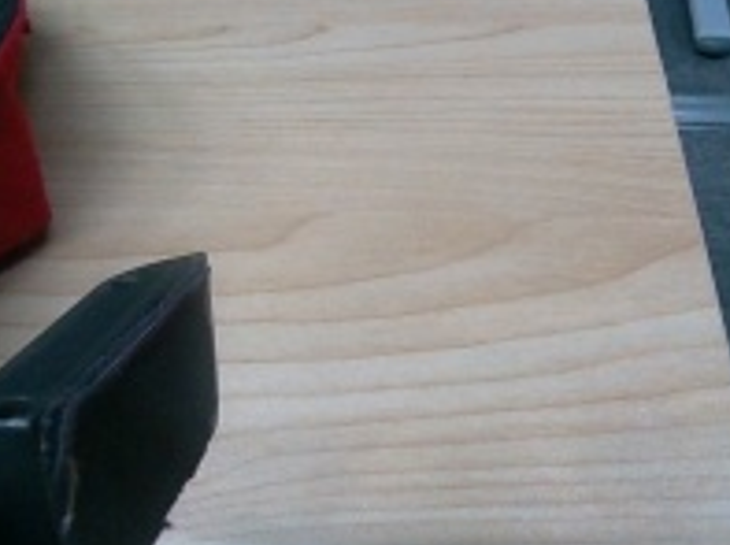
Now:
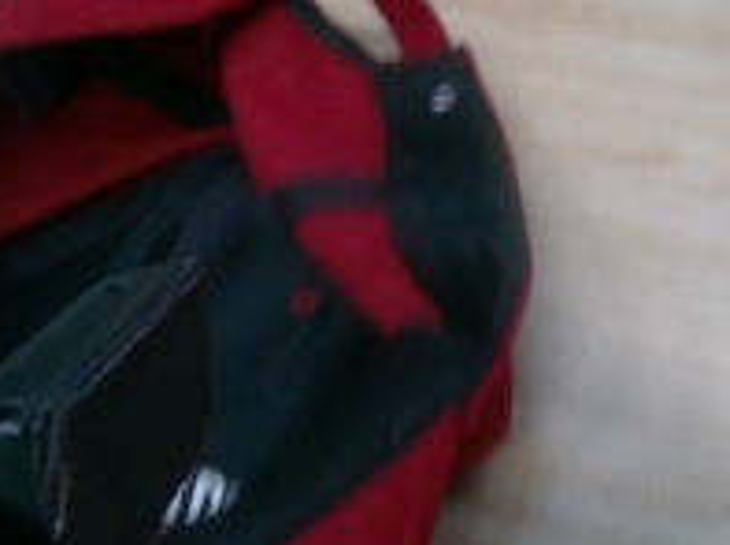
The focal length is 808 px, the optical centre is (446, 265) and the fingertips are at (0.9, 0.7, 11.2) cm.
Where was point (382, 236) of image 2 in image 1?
out of view
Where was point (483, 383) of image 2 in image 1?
out of view
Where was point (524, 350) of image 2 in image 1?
[83, 173]
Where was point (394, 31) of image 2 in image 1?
out of view
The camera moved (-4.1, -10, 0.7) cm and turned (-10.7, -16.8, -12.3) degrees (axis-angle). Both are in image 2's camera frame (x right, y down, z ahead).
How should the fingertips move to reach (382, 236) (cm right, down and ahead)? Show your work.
Match in image 1: out of view, so can't triangulate
Estimated depth ≈ 19.7 cm
Right of the camera = (x - centre x) × depth / focal length = (382 - 446) × 19.7 / 808 = -1.6 cm
Down from the camera = (y - centre y) × depth / focal length = (236 - 265) × 19.7 / 808 = -0.7 cm
Offset = (right, down, depth) - fingertips = (-1.6, -0.7, 19.7) - (0.9, 0.7, 11.2) = (-2.5, -1.4, 8.5) cm
Would closing now pinch that exact spot? no
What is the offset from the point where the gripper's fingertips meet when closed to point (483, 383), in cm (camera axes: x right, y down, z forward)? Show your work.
Match in image 1: out of view, so can't triangulate
Estimated depth ≈ 17.3 cm
Right of the camera = (x - centre x) × depth / focal length = (483 - 446) × 17.3 / 808 = 0.8 cm
Down from the camera = (y - centre y) × depth / focal length = (383 - 265) × 17.3 / 808 = 2.5 cm
Offset = (right, down, depth) - fingertips = (0.8, 2.5, 17.3) - (0.9, 0.7, 11.2) = (-0.1, 1.8, 6.1) cm
Would closing now pinch that exact spot? no
